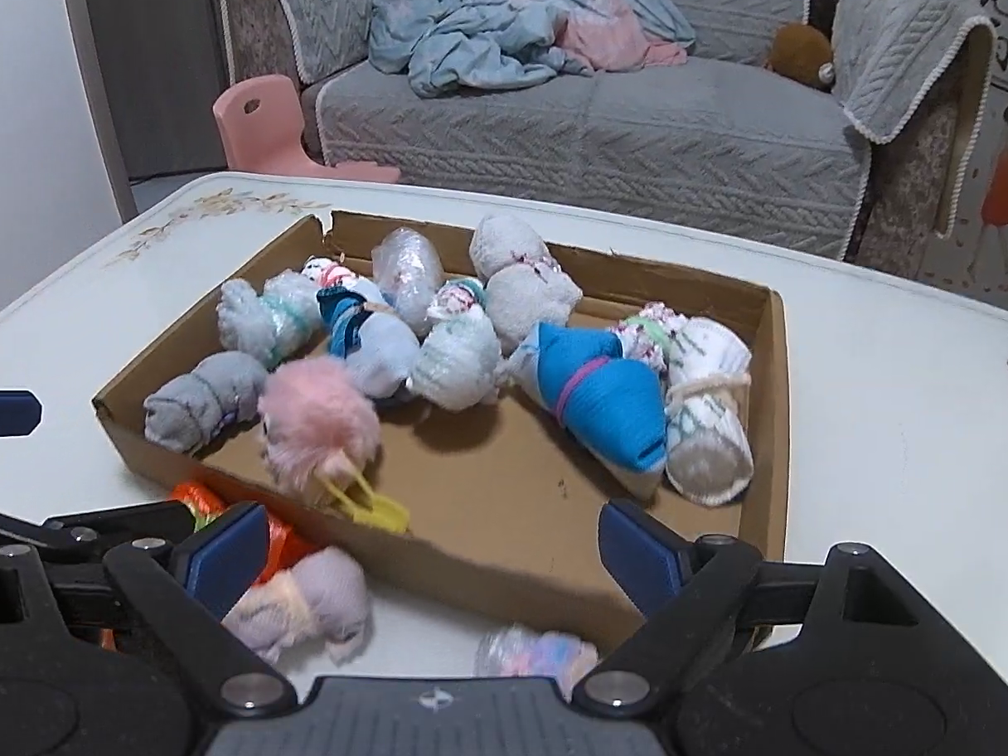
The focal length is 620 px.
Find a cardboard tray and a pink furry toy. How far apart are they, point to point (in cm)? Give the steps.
Cardboard tray: at (504, 499), depth ≈ 28.1 cm
Pink furry toy: at (320, 428), depth ≈ 26.6 cm
Offset in the image plane ≈ 9.0 cm
Depth offset = 28.1 - 26.6 = 1.5 cm
Straight-line distance = sqrt(offset in the image plane^2 + depth offset^2) = sqrt(9.0^2 + 1.5^2) = 9.1 cm
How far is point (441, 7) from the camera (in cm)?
124.5
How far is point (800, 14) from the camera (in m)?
1.159
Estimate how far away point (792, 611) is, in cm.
7.9
